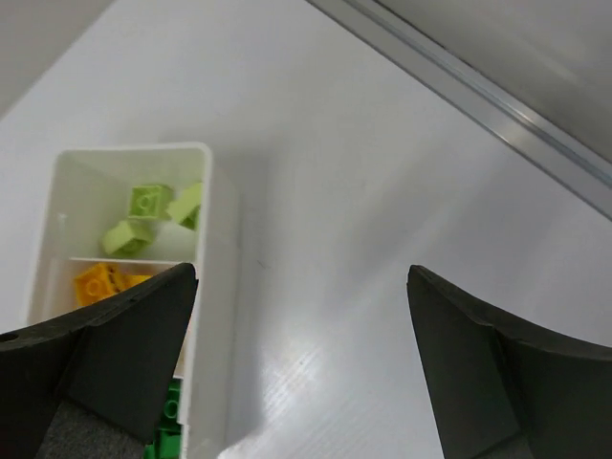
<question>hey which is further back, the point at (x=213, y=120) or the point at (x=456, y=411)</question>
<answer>The point at (x=213, y=120), by depth.</answer>
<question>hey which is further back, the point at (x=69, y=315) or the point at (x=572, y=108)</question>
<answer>The point at (x=572, y=108), by depth.</answer>
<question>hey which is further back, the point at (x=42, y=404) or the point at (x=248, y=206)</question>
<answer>The point at (x=248, y=206), by depth.</answer>
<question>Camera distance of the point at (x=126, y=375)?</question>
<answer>Approximately 9.7 centimeters.</answer>
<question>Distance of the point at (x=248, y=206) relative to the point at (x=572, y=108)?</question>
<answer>About 31.4 centimeters, straight-line.</answer>
